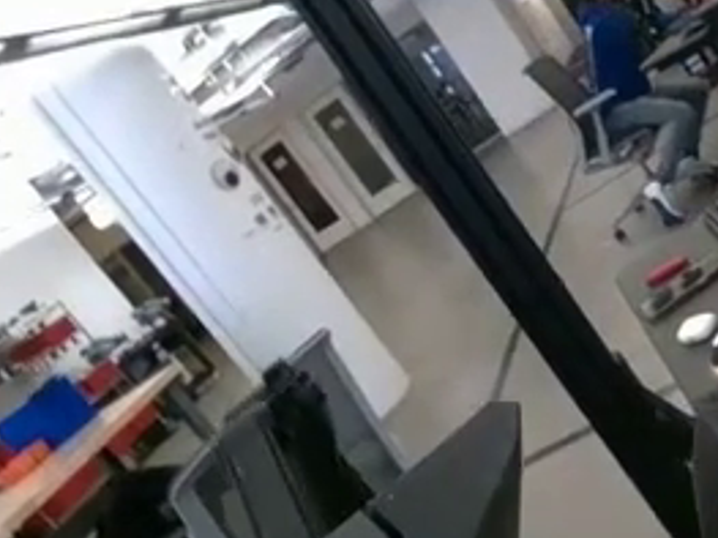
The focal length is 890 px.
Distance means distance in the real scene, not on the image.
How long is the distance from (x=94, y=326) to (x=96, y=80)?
1488 mm

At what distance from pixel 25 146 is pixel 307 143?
153.0cm

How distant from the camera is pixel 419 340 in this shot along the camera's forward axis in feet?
17.784

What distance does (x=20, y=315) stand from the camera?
5.200 metres

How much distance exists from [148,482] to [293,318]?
120.1 cm

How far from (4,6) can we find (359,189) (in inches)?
87.02

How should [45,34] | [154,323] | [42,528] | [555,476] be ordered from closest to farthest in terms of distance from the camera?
[555,476], [42,528], [45,34], [154,323]

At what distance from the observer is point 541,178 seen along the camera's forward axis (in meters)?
5.340

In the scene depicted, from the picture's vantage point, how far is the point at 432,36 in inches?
214.15

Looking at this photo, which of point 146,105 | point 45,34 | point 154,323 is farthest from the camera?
point 154,323

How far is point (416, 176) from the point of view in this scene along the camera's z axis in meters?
0.618

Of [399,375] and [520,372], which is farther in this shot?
[399,375]

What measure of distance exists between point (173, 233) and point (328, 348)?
2.812m

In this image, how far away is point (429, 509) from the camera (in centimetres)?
7.5

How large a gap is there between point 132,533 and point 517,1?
3.525 meters

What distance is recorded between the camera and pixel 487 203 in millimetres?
614

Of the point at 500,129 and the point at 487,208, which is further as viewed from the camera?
the point at 500,129

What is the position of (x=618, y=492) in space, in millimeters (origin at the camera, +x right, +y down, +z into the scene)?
(817, 708, 2691)

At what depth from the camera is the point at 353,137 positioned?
5595 millimetres

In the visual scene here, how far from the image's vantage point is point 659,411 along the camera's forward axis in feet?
2.082

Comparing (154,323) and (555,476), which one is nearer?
(555,476)

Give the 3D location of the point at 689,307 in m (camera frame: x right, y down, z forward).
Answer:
(0.466, 0.054, 1.193)

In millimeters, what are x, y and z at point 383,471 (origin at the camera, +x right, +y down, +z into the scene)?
(56, 417, 1843)
